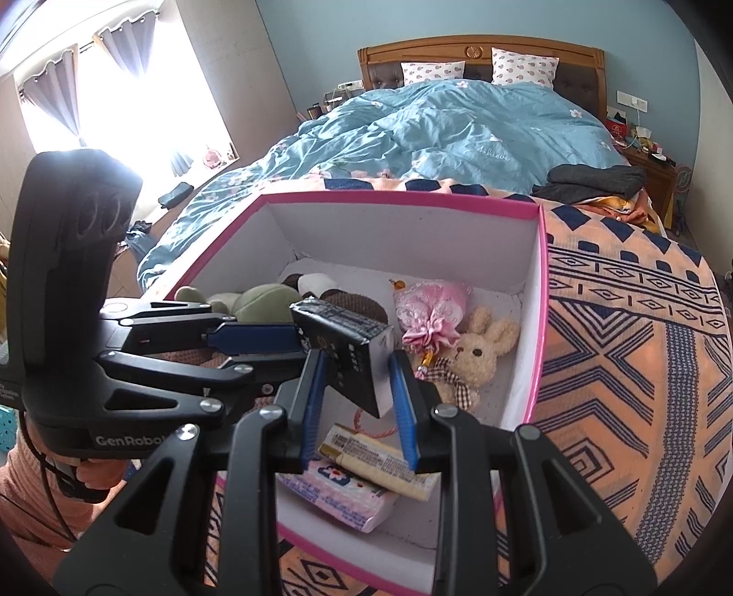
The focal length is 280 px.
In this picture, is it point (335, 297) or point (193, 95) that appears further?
point (193, 95)

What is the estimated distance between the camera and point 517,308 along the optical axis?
0.227 meters

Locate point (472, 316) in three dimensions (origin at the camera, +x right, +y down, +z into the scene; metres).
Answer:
(0.094, 0.024, 0.212)

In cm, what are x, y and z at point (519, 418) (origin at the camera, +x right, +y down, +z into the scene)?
(7.4, 5.9, 10.0)

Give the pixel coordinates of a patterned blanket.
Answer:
(632,367)

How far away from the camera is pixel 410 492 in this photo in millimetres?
121

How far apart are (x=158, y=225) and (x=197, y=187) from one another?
45.2cm

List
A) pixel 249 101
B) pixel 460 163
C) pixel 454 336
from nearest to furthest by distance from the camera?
pixel 454 336, pixel 460 163, pixel 249 101

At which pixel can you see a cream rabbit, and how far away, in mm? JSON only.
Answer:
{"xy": [477, 358], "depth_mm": 178}

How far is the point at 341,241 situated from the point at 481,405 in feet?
0.698

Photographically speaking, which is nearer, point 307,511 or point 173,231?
point 307,511

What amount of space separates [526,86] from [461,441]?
1610 millimetres

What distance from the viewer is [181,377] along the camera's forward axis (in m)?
0.085

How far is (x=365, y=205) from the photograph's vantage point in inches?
9.75

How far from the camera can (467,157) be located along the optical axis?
0.665m

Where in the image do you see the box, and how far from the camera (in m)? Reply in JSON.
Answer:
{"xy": [541, 321], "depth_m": 0.117}

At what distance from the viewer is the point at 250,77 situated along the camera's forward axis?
1.901 metres

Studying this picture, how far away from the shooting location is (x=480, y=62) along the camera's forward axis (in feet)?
3.991

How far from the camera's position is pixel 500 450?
2.40 inches

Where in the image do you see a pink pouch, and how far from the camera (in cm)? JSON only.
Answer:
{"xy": [431, 307], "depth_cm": 21.4}

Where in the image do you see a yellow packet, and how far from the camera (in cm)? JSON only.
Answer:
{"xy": [380, 463], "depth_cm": 13.7}

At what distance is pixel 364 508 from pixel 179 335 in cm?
14.0

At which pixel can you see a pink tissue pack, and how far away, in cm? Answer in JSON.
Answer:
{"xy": [339, 495], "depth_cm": 12.9}
